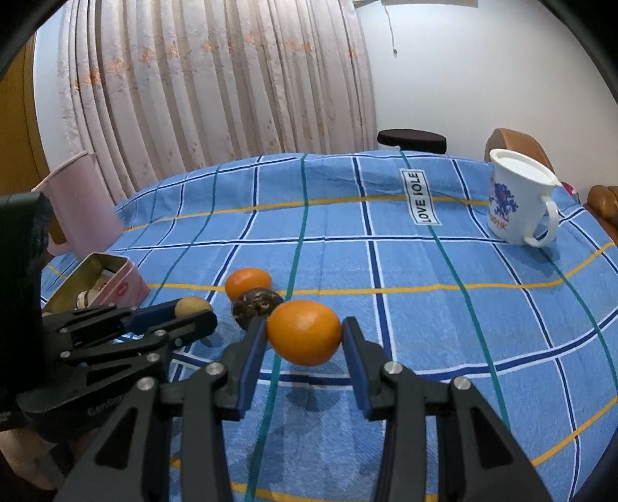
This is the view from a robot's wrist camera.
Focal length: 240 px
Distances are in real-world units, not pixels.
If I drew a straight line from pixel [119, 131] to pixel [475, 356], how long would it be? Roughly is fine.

127 cm

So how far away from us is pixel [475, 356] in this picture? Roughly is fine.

12 cm

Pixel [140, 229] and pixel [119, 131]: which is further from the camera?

Pixel [119, 131]

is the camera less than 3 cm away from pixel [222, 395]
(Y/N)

N

